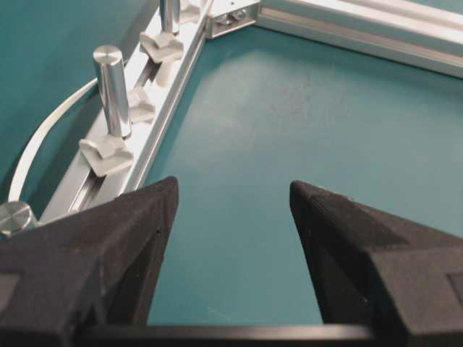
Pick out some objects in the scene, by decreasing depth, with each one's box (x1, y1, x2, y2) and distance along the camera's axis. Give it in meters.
- aluminum profile rail: [257, 0, 463, 78], 0.311 m
- white cable: [8, 78, 98, 202], 0.252 m
- aluminum profile rail: [41, 0, 213, 223], 0.212 m
- silver metal cylinder: [93, 46, 131, 137], 0.190 m

